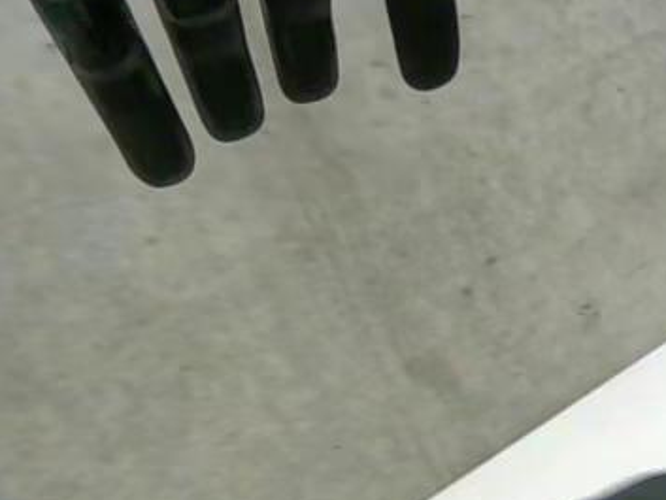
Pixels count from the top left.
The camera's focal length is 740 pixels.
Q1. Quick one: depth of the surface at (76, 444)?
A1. 602 mm

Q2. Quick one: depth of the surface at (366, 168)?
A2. 684 mm

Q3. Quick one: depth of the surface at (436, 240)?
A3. 696 mm

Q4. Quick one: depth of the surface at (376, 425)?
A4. 666 mm

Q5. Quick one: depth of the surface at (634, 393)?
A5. 666 mm

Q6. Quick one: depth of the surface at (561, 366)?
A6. 719 mm

